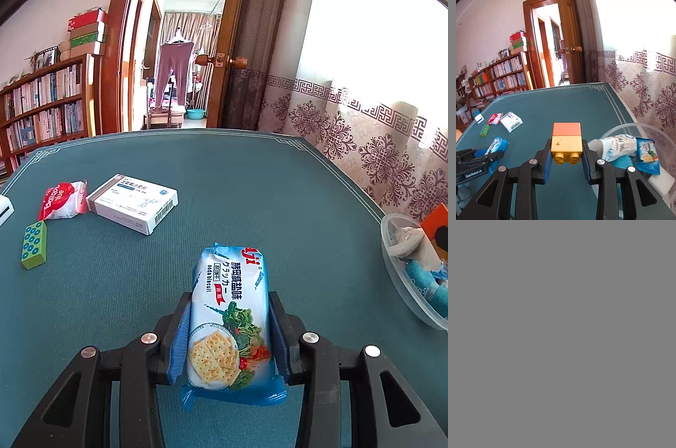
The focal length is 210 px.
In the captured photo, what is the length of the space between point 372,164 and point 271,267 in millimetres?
470

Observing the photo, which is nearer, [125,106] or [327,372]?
[327,372]

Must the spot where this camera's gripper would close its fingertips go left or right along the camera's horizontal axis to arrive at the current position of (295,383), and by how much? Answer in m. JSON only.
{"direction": "right", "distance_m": 0.022}

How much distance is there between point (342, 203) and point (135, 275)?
33.5 centimetres

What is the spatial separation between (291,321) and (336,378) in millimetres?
39

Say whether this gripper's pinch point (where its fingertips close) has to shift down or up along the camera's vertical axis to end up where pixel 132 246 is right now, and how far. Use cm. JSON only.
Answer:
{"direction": "up", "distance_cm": 2.5}

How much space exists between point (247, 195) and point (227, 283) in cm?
20.4

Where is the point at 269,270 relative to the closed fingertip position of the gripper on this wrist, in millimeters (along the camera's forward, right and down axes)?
(77, 40, -1)

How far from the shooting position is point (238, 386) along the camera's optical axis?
7.6 centimetres

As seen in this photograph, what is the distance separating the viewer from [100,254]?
19.0 cm

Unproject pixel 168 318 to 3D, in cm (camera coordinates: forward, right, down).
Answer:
(9.1, -2.7, 4.4)

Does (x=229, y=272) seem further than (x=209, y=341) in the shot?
Yes

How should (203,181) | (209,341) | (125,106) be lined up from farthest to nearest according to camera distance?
(125,106) → (203,181) → (209,341)

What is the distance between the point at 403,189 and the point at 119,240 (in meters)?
0.469

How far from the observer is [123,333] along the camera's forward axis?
5.38 inches

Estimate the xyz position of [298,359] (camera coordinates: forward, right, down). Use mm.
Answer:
(65, 28, 50)

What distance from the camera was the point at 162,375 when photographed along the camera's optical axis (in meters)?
0.059

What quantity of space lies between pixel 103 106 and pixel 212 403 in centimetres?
160.6

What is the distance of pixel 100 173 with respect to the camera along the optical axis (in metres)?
0.306

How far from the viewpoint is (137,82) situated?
7.122ft

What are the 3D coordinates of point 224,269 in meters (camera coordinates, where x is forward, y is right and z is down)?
(0.115, 0.000, 0.025)

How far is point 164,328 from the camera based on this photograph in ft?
0.272

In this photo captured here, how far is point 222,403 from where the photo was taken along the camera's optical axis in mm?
108

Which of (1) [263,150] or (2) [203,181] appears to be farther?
(1) [263,150]

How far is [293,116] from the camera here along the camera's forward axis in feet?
2.198

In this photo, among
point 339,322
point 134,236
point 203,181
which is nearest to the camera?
point 339,322

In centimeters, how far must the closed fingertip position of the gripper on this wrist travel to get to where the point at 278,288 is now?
7.8
